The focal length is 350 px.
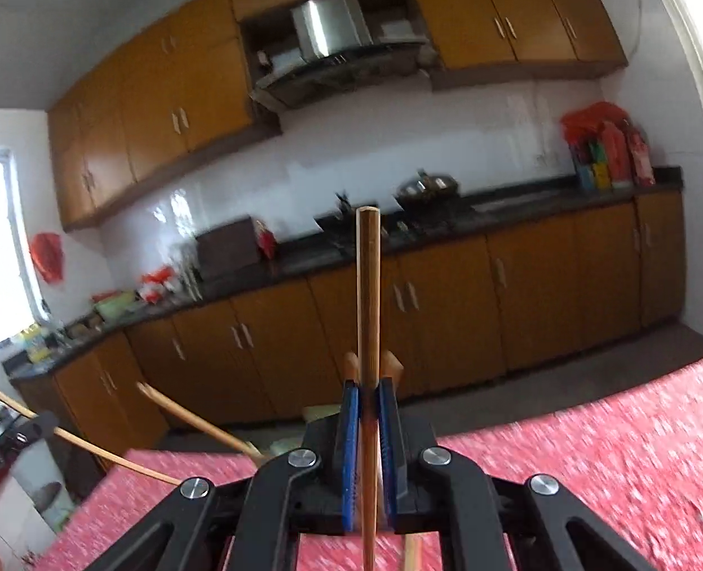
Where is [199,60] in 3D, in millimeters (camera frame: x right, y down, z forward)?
(-806, -1186, 1425)

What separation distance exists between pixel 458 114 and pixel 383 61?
1.796ft

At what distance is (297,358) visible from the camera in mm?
1544

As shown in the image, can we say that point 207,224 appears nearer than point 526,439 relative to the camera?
No

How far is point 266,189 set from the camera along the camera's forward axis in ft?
6.358

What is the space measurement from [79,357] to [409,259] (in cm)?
161.7

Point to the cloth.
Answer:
(652, 471)

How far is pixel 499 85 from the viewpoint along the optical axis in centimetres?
162.5

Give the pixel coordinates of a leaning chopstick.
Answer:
[189,416]

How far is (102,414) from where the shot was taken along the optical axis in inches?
52.12

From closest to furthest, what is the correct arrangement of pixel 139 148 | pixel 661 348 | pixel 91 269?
pixel 661 348, pixel 139 148, pixel 91 269

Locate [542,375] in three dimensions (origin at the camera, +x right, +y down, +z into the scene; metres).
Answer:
(0.902, 0.417, 1.433)

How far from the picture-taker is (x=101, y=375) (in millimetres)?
1398

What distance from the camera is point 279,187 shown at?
6.315 ft

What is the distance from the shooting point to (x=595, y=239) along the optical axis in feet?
4.084

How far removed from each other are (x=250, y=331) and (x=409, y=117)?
138.7cm

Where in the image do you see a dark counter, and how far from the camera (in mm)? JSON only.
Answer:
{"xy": [538, 206], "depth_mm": 1363}

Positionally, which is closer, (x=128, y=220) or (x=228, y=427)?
(x=228, y=427)

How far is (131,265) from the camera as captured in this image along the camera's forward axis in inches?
86.10

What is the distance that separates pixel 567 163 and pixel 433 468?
2.170 m
